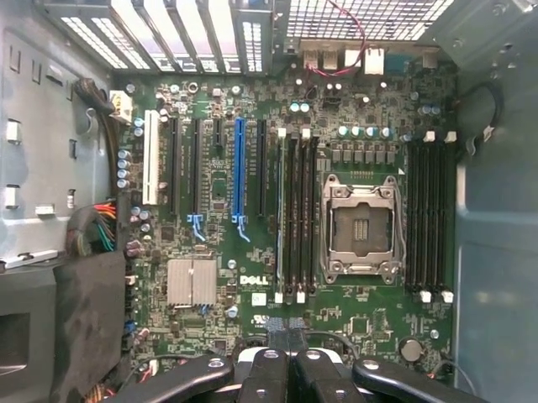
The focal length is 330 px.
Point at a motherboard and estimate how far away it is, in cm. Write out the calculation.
Location: (270, 189)
Edges: (132, 211), (453, 216)
Size in the image = √((453 − 132)² + (216 − 211)²) = 321 px
Actual size ≈ 30.5 cm
Distance from the camera = focal length × actual size ÷ size in the image = 330 × 30.5 ÷ 321 = 31.4 cm
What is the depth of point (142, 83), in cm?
31.6
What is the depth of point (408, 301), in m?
0.32
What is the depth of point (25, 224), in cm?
20.5
